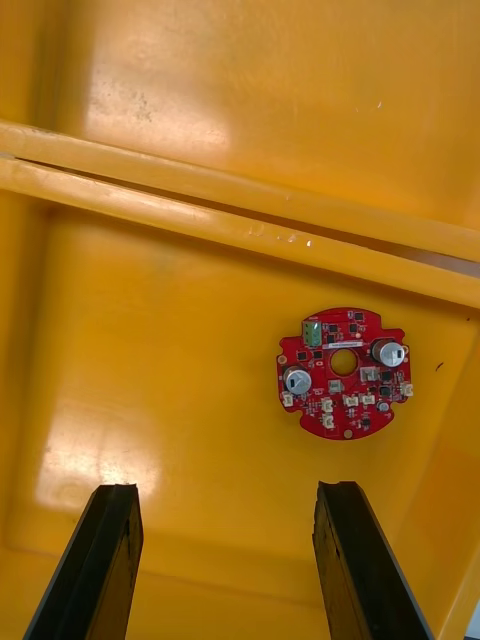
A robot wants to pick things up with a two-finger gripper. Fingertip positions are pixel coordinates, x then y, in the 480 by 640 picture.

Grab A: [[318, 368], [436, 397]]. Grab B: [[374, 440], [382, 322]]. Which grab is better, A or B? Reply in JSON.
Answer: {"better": "B", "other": "finger_hits_object"}

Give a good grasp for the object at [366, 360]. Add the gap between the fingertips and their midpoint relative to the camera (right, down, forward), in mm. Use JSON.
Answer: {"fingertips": [[287, 430], [311, 310]], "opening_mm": 88, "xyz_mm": [47, 43, 270]}

